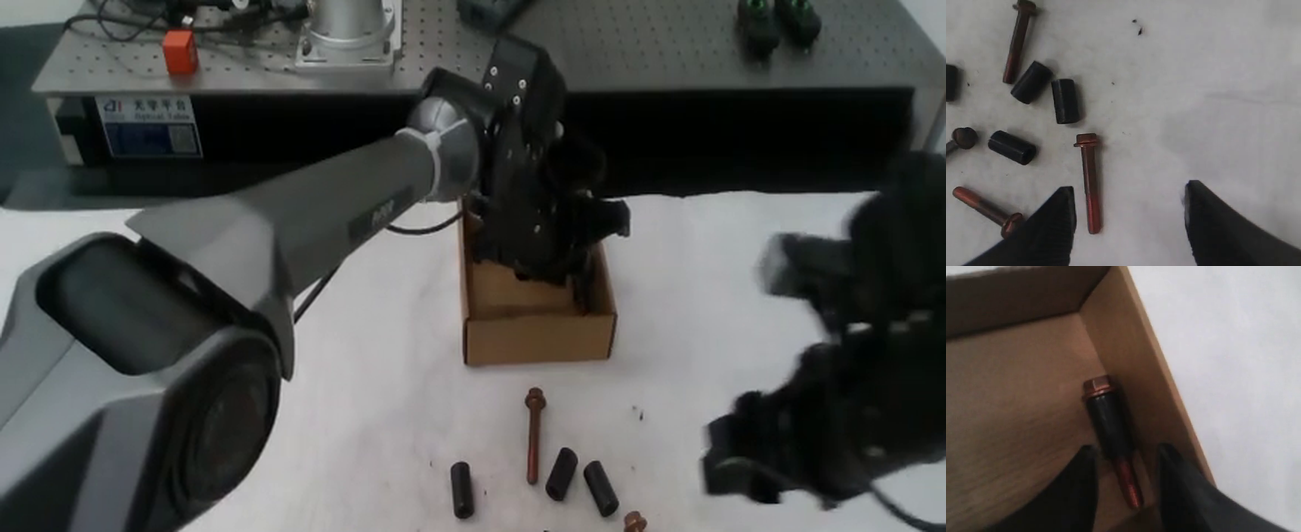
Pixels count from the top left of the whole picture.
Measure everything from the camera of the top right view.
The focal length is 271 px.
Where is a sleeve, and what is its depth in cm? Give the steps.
Location: (1065, 100)
Edges: (1063, 79), (1069, 123)
Apparent size = sqrt((1069 - 1063)^2 + (123 - 79)^2) = 44 px
Actual size: about 3.6 cm
Distance = focal length * actual size / apparent size = 271 * 3.6 / 44 = 22.2 cm
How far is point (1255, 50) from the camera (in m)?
0.196
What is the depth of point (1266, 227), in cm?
18.4
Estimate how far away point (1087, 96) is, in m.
0.226
